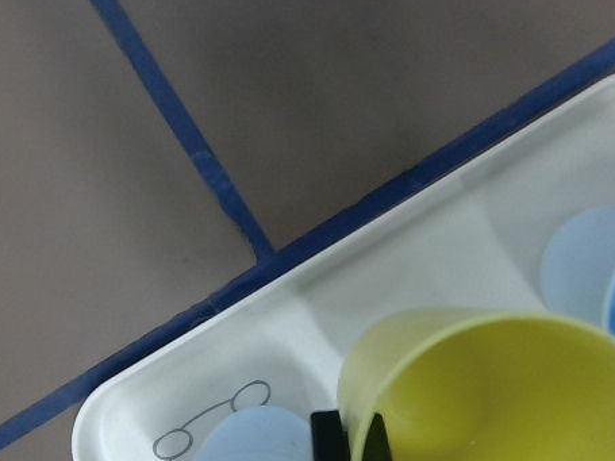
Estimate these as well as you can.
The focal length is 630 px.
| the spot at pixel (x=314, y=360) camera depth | 28 centimeters |
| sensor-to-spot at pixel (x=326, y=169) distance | 27 centimeters |
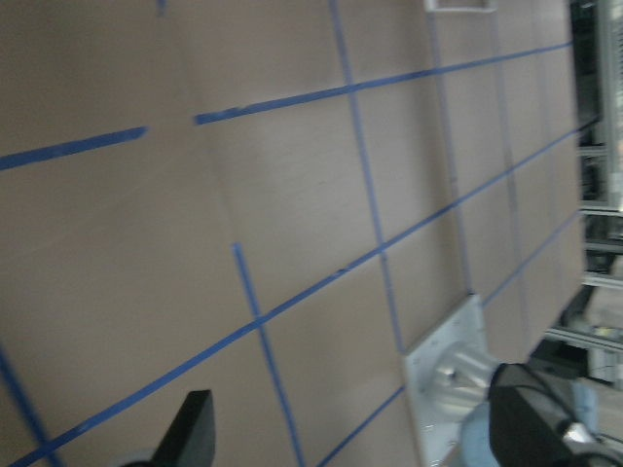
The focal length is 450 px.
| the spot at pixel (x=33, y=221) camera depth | 36 centimeters |
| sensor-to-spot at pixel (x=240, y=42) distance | 42 centimeters |
